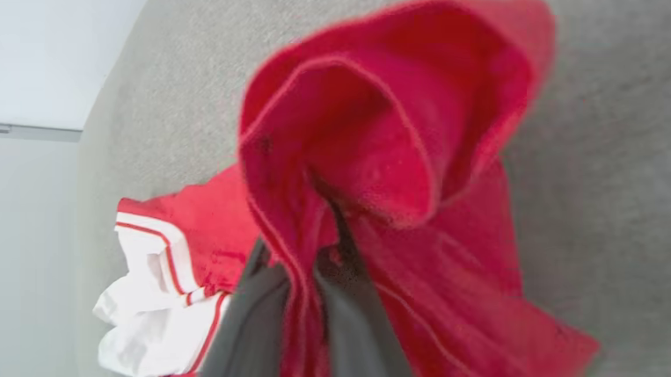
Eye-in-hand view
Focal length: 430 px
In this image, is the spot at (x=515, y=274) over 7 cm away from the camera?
yes
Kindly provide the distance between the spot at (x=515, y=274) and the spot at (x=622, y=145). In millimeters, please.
54
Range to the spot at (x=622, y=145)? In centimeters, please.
13.8
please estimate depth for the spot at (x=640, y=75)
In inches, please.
5.3
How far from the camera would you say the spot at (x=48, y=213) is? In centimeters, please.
100.4
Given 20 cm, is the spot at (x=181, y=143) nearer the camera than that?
no
